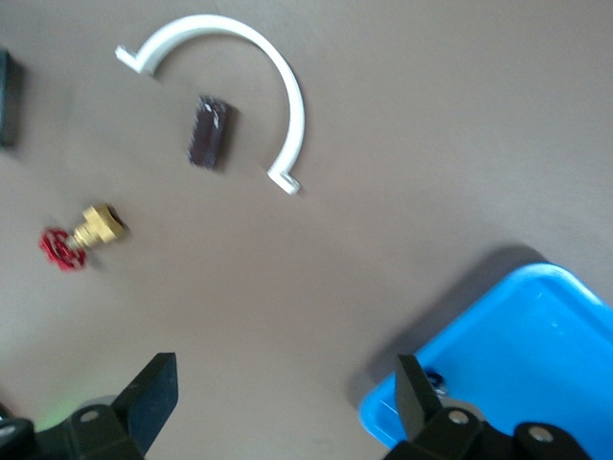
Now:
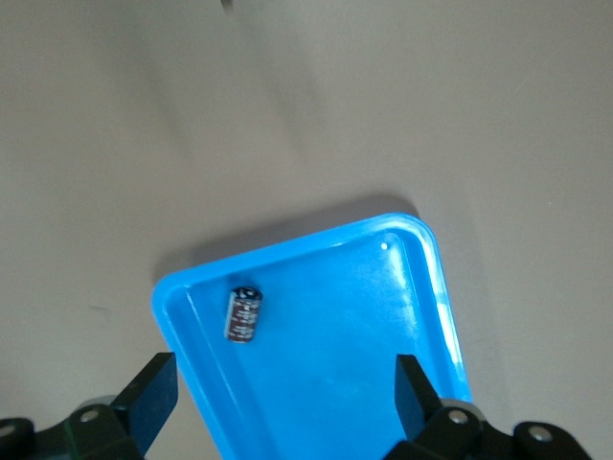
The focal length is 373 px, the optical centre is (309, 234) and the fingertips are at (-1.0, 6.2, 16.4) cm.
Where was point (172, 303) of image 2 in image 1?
[380, 418]
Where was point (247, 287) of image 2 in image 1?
[430, 376]
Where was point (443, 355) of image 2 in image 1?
out of view
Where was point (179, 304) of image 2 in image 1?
[385, 415]
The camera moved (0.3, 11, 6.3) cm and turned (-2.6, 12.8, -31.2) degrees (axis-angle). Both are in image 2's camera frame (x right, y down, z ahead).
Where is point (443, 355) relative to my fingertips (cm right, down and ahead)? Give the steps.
Same point in image 1: out of view, so can't triangulate
Depth ≈ 34.2 cm
Right of the camera ≈ 12.4 cm
Down from the camera ≈ 11.2 cm
Offset = (right, down, depth) - fingertips = (12.4, 11.2, 34.2) - (-1.0, 6.2, 16.4) = (13.4, 5.0, 17.8) cm
Between the fingers? no
